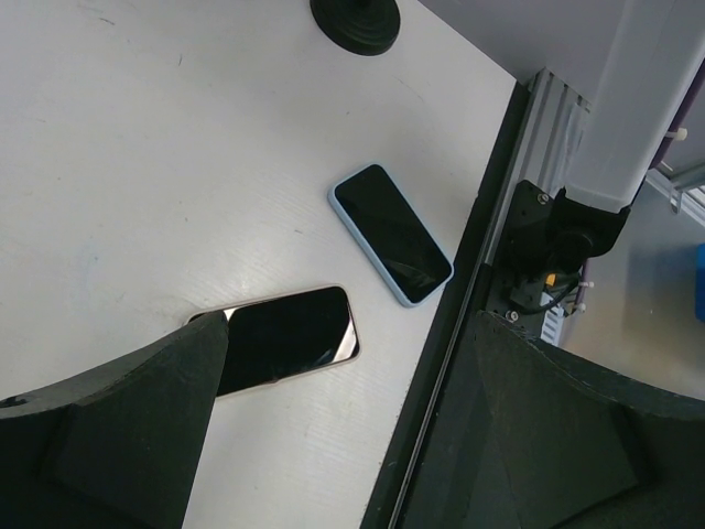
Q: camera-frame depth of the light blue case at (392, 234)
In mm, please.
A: 448 millimeters
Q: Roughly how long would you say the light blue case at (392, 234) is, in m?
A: 0.147 meters
